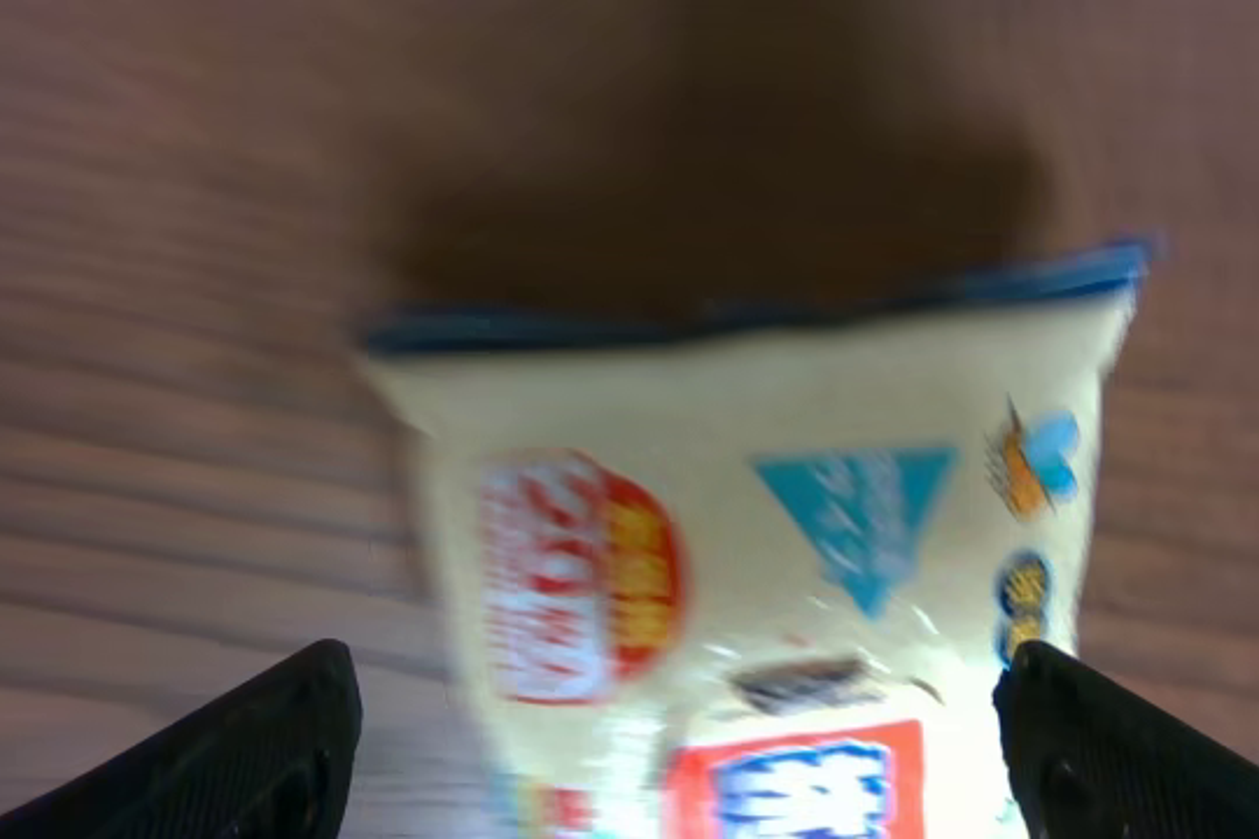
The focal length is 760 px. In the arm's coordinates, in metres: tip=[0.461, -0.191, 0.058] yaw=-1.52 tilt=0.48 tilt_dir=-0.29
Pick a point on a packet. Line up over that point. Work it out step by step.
Packet: at (756, 504)
Going straight down, the gripper lands at: (630, 614)
Error right in the image ≈ 0.021 m
Error up in the image ≈ 0.020 m
Image right, in the arm's axes = (cos(yaw), sin(yaw)) = (cos(-1.52), sin(-1.52)) = (0.051, -0.999)
Image up, in the arm's axes = (-sin(yaw), cos(yaw)) = (0.999, 0.051)
Move = error right · image right + error up · image up = 0.021 · (0.051, -0.999) + 0.020 · (0.999, 0.051) = (0.021, -0.020) m
Goal = tip + move = (0.461, -0.191) + (0.021, -0.020) = (0.482, -0.211) m
Length of the move = √(0.021² + (-0.020)²) = 0.029 m
Lined up already (within 0.02 m)? 0.029 ≥ 0.02, so no
